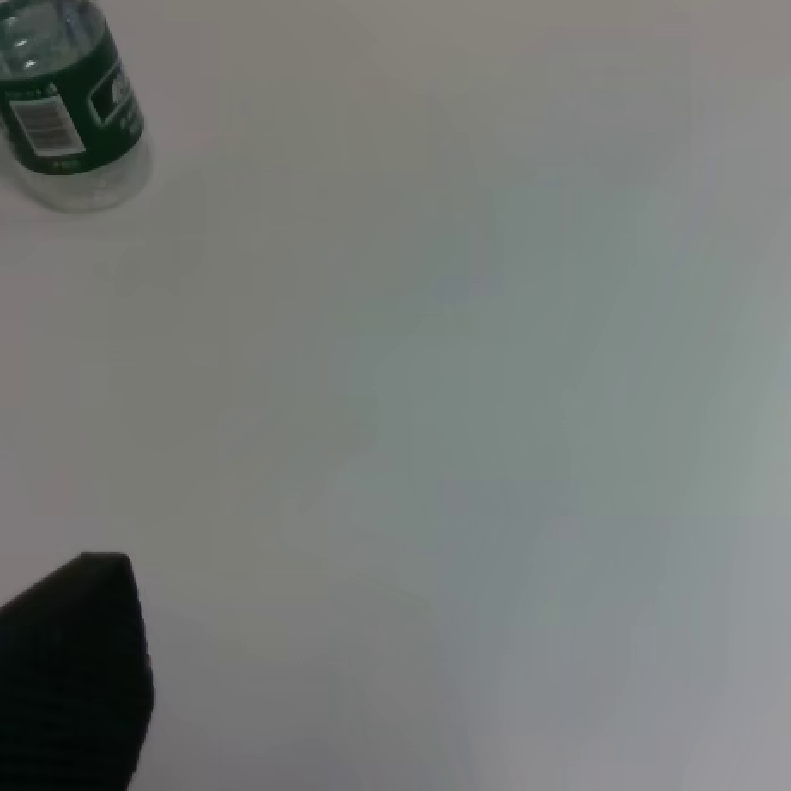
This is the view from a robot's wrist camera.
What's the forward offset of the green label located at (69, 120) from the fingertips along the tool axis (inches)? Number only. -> 11.6
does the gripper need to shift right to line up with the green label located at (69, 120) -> no
